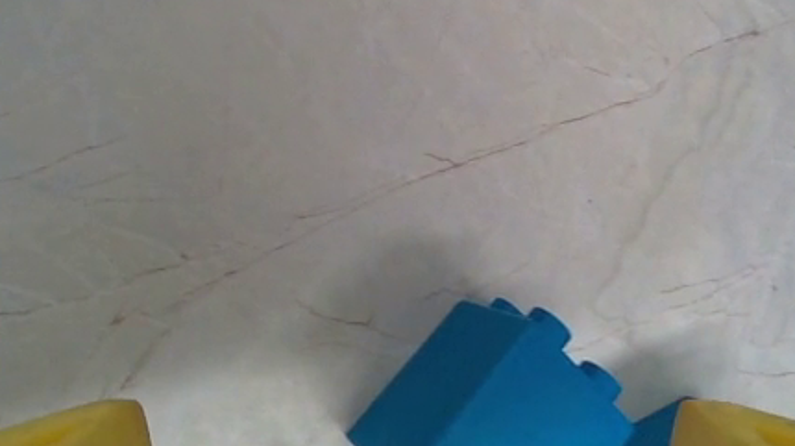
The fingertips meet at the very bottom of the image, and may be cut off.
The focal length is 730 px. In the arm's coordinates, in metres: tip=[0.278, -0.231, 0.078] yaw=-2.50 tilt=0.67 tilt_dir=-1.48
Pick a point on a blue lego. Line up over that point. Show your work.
Blue lego: at (492, 432)
Where the gripper would land: (299, 368)
Offset right in the picture ≈ 0.027 m
Offset up in the picture ≈ -0.008 m
Picture right, in the arm's axes = (cos(yaw), sin(yaw)) = (cos(-2.50), sin(-2.50)) = (-0.801, -0.598)
Picture up, in the arm's axes = (-sin(yaw), cos(yaw)) = (0.598, -0.801)
Move = offset right × picture right + offset up × picture up = 0.027 × (-0.801, -0.598) + (-0.008) × (0.598, -0.801) = (-0.026, -0.010) m
Target = tip + move = (0.278, -0.231) + (-0.026, -0.010) = (0.252, -0.241) m
Length of the move = √((-0.026)² + (-0.010)²) = 0.028 m
Already lined up (within 0.02 m)? 0.028 ≥ 0.02, so no
